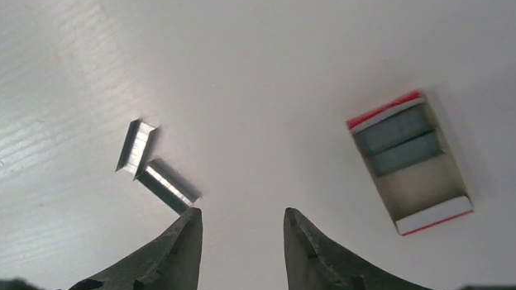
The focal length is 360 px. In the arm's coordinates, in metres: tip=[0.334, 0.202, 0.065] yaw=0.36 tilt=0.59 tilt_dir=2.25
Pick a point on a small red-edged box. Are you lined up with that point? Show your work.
Small red-edged box: at (397, 134)
Going straight down, the gripper lands at: (262, 174)
Gap right in the picture ~ 0.068 m
Gap up in the picture ~ 0.028 m
Picture right, in the arm's axes = (cos(yaw), sin(yaw)) = (cos(0.36), sin(0.36)) = (0.936, 0.352)
Picture up, in the arm's axes = (-sin(yaw), cos(yaw)) = (-0.352, 0.936)
Move = gap right * picture right + gap up * picture up = 0.068 * (0.936, 0.352) + 0.028 * (-0.352, 0.936) = (0.054, 0.050) m
Target = tip + move = (0.334, 0.202) + (0.054, 0.050) = (0.388, 0.252) m
Distance to move = sqrt(0.054**2 + 0.050**2) = 0.074 m
Lined up (within 0.02 m)? 0.074 >= 0.02, so no
